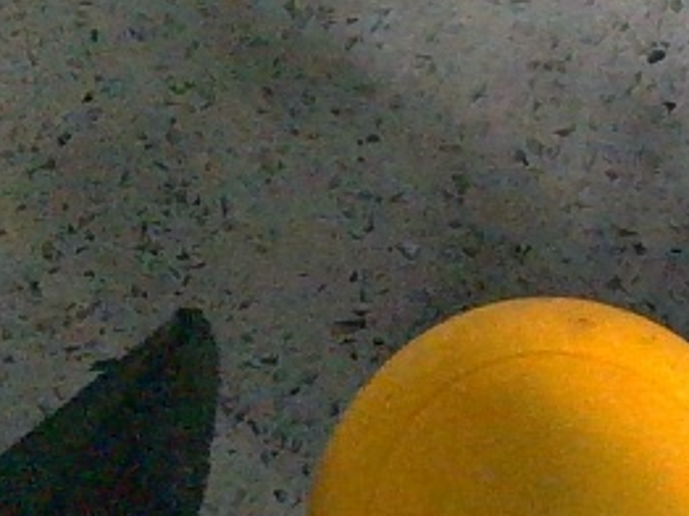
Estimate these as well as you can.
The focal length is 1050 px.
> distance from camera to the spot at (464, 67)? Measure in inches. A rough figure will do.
About 7 inches.
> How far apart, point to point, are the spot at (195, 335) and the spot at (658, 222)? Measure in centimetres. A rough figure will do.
Roughly 9 centimetres.
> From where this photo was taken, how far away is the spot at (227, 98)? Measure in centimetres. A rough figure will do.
Close to 18 centimetres.
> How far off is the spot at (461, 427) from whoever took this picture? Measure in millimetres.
About 83 millimetres from the camera.
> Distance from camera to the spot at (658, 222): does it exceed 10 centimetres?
Yep.
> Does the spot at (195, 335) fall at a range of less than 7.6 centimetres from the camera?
Nope.
